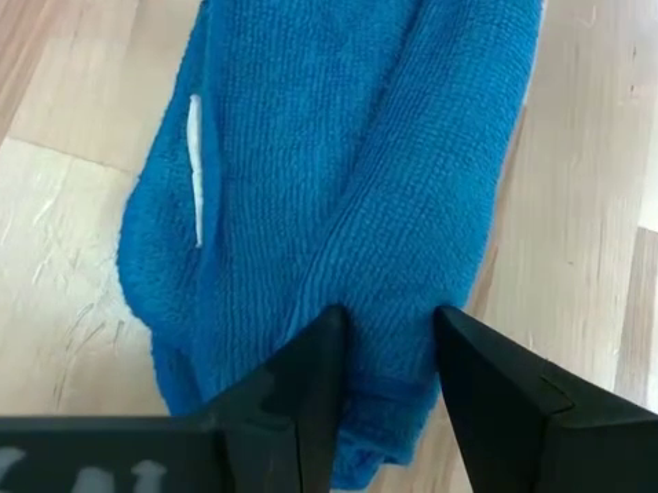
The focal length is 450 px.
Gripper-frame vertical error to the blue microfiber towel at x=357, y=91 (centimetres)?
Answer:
5.5 cm up
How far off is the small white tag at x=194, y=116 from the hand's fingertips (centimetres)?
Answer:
7.0 cm
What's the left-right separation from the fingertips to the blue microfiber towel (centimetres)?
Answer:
0.7 cm left
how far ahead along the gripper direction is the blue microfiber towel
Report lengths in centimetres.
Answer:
1.9 cm
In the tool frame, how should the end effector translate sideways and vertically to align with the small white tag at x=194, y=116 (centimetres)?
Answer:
4.7 cm left / 4.9 cm up
